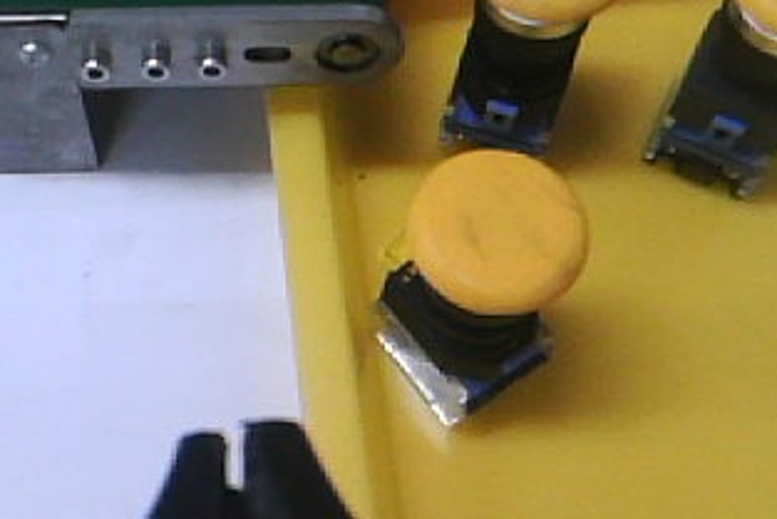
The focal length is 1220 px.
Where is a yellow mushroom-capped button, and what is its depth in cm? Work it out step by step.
Position in the image: (495, 219)
Edges: (408, 232), (587, 232)
Span in the image = 587 - 408 = 179 px
Real span ≈ 3.7 cm
Distance from the camera = focal length · real span / span in the image = 1220 · 3.7 / 179 = 25.2 cm
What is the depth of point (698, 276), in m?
0.330
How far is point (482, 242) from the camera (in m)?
0.253
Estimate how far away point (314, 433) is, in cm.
28.3
